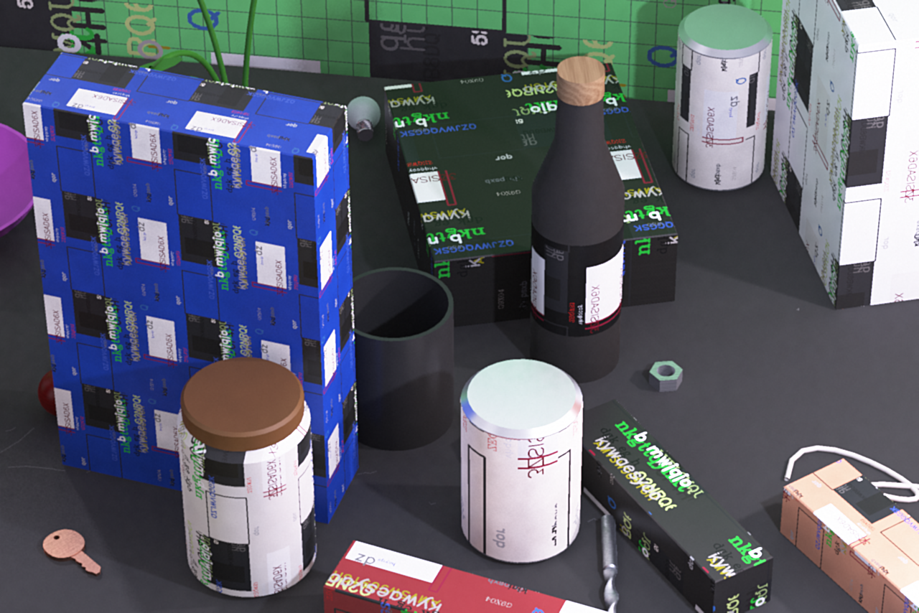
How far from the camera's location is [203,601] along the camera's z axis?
6.427ft

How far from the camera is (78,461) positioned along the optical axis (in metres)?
2.05

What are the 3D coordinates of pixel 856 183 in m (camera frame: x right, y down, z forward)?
(0.262, -0.081, 2.112)

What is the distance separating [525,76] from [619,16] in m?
0.10

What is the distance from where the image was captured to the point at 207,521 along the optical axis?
1923 mm

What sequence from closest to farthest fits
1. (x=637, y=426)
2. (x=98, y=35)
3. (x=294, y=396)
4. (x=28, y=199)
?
(x=294, y=396), (x=637, y=426), (x=28, y=199), (x=98, y=35)

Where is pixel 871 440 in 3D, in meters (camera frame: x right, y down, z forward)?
(0.267, 0.087, 2.073)

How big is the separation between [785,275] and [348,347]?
1.234 feet

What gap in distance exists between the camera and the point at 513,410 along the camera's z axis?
192.8 cm

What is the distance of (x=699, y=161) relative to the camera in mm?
2267

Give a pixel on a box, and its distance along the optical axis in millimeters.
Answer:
[487,177], 2200 millimeters

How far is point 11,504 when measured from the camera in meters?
2.03

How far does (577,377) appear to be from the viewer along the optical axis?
6.940ft

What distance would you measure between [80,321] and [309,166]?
0.22 metres

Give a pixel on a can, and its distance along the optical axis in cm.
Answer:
(721, 97), 222.8 cm

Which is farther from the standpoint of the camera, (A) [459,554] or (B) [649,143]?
(B) [649,143]

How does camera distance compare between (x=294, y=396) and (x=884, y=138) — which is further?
(x=884, y=138)

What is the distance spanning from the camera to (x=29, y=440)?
207.7cm

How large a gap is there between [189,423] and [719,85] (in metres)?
0.53
